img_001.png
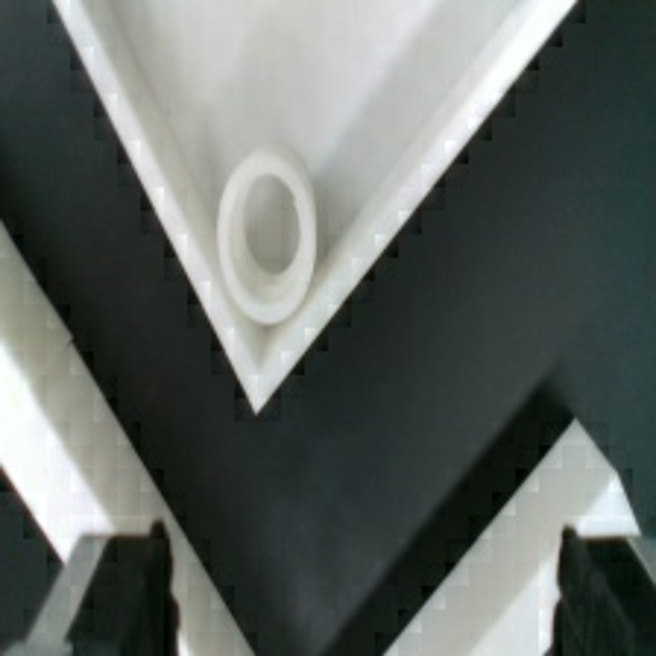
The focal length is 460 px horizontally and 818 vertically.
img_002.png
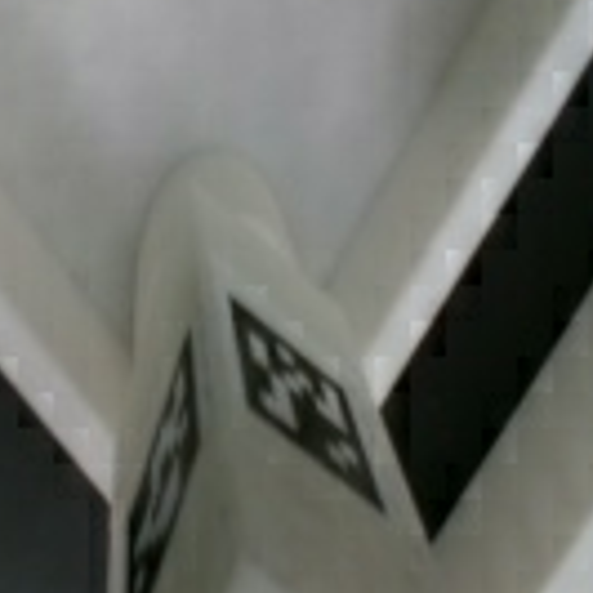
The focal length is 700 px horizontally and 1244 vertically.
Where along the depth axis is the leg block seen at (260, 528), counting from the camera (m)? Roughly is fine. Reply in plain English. The depth of the leg block seen at (260, 528) is 0.07 m.
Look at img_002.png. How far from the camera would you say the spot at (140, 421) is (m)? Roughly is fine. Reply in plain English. The distance from the camera to the spot at (140, 421) is 0.11 m.
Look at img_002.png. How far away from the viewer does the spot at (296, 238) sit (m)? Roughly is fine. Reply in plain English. In camera coordinates, the spot at (296, 238) has a depth of 0.15 m.
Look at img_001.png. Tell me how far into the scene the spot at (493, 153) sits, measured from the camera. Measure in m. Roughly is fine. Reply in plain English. The spot at (493, 153) lies at roughly 0.18 m from the camera.
